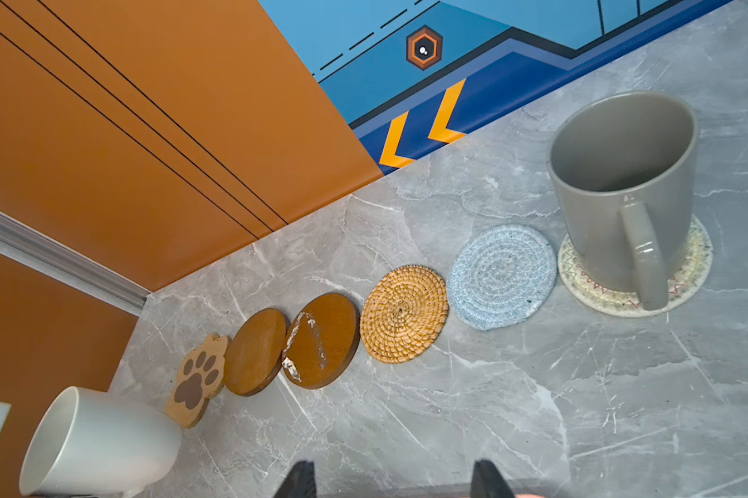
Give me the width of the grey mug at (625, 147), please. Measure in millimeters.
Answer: About 78 mm.
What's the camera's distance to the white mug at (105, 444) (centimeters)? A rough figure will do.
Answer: About 32 cm.
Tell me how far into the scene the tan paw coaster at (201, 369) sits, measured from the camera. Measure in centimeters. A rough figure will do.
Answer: About 54 cm.
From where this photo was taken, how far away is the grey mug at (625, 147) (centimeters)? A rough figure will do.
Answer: About 26 cm.
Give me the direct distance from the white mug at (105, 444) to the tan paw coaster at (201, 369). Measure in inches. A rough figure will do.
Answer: About 9 in.
